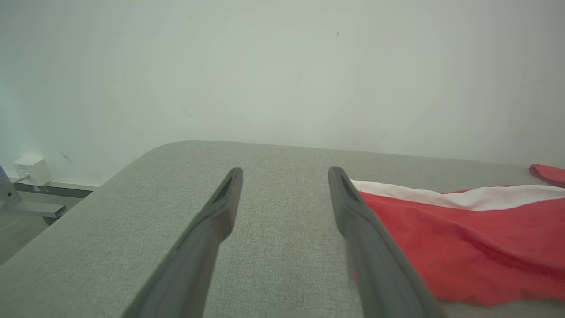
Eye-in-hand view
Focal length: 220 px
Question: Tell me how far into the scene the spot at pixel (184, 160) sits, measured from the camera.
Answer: about 16.0 inches

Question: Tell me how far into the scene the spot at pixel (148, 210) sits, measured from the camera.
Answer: about 11.3 inches

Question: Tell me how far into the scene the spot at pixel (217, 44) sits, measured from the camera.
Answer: about 21.6 inches

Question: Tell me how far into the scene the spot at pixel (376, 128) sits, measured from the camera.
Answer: about 24.8 inches

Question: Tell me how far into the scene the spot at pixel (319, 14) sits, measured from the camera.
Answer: about 20.1 inches

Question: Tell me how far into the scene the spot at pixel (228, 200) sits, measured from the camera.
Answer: about 3.5 inches

